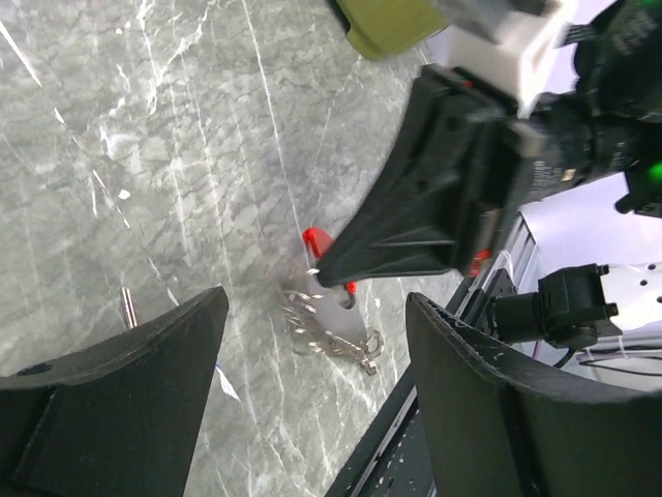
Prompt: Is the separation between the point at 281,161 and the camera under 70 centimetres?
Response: Yes.

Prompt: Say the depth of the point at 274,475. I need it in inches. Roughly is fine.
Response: 11 inches.

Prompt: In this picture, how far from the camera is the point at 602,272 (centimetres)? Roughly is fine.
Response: 45 centimetres.

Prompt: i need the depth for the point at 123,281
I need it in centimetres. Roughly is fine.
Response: 24 centimetres.

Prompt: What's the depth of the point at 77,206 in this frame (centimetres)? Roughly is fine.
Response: 23 centimetres.

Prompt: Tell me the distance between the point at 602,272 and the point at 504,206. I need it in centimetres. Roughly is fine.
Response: 34 centimetres.

